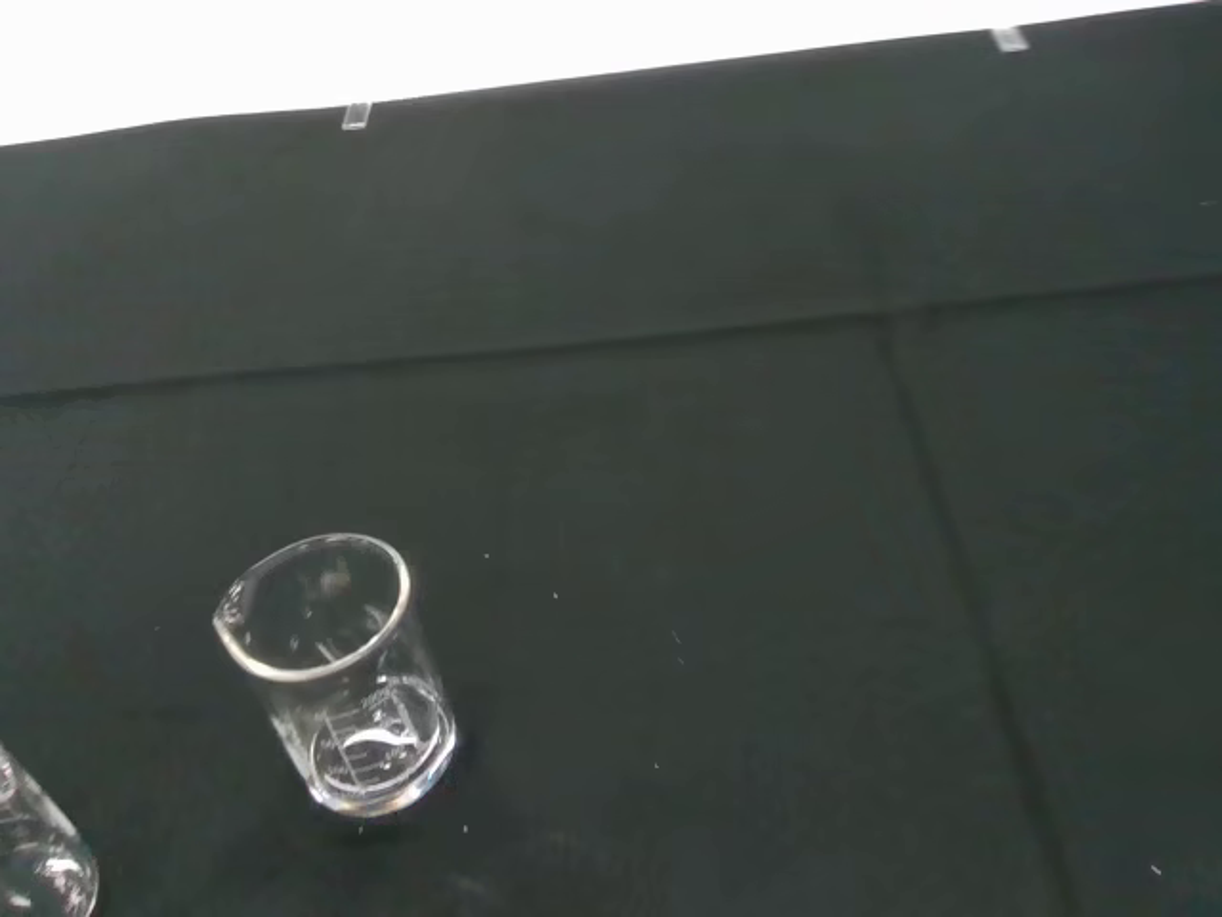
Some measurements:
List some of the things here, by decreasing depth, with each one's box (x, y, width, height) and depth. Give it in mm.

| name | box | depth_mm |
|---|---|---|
| clear glass beaker | [214, 533, 242, 285] | 455 |
| clear glass beaker | [0, 747, 99, 170] | 434 |

